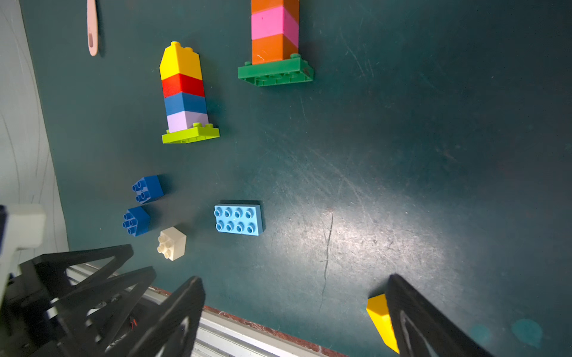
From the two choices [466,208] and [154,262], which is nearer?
[466,208]

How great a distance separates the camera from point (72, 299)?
0.18 m

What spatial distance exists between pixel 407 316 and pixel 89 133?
0.56 m

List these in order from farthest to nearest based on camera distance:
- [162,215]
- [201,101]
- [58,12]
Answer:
[58,12] → [162,215] → [201,101]

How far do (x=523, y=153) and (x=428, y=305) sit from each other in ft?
0.44

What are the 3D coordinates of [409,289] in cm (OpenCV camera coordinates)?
(5.1, 4.5, 8.5)

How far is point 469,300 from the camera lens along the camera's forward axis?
15.8cm

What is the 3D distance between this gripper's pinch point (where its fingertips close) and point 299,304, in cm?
15.8

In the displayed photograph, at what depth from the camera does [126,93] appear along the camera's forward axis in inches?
12.89

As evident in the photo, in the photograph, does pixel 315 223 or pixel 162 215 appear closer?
pixel 315 223

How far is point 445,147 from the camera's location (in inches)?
6.04

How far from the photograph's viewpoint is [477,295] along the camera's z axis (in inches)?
6.13

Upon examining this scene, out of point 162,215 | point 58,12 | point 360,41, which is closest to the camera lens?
point 360,41

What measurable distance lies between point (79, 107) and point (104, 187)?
0.16 m

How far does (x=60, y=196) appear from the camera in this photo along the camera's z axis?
1.657 feet

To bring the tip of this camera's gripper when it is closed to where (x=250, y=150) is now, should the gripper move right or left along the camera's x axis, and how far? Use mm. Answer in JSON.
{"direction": "left", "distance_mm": 47}

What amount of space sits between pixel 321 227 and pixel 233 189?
11.7 centimetres

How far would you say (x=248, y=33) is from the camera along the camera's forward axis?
21.6 cm

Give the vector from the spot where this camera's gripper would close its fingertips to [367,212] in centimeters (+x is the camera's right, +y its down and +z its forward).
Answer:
(7.0, -1.9, 8.9)

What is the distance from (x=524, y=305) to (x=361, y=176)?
0.14m

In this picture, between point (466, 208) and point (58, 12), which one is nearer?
point (466, 208)

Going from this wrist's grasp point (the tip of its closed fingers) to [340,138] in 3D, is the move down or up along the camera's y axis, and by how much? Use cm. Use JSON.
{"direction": "up", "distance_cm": 8.2}

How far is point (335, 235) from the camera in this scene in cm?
20.0

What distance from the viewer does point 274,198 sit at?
22.5 cm

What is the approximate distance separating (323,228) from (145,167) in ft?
0.99

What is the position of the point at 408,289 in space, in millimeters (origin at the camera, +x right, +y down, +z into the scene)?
(50, 45, 85)

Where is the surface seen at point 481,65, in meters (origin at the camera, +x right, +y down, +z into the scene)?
(0.133, -0.071, 0.139)
